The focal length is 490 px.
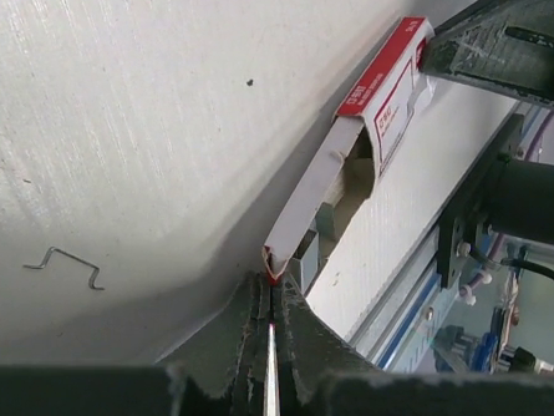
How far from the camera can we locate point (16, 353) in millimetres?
91

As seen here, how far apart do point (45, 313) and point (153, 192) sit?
0.03 m

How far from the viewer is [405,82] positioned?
189 mm

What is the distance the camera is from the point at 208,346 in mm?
86

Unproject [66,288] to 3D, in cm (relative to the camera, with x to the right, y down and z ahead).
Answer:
(-4.3, 1.6, 9.7)

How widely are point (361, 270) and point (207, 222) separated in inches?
4.57

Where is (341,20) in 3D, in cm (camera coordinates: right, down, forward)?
(2.1, -6.2, 16.3)

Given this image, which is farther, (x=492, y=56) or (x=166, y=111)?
(x=492, y=56)

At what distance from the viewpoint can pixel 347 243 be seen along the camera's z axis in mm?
206

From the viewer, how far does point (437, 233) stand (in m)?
0.34

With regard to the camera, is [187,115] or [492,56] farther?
[492,56]

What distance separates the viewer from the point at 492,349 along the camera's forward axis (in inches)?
26.94

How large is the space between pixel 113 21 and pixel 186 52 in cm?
2.0

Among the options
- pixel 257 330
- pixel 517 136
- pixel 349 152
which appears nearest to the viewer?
pixel 257 330

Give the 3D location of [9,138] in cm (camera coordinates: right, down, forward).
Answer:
(-4.5, -1.2, 8.2)

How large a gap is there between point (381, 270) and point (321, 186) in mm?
109

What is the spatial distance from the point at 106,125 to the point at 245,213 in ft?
0.18

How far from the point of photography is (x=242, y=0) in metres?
0.12

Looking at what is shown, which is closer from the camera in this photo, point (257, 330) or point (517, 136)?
point (257, 330)

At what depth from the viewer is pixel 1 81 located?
0.259 feet

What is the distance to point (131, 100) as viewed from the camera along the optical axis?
0.330ft

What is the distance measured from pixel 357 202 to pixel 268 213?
0.139 ft

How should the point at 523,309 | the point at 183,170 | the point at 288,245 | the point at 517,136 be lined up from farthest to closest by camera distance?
the point at 523,309
the point at 517,136
the point at 288,245
the point at 183,170
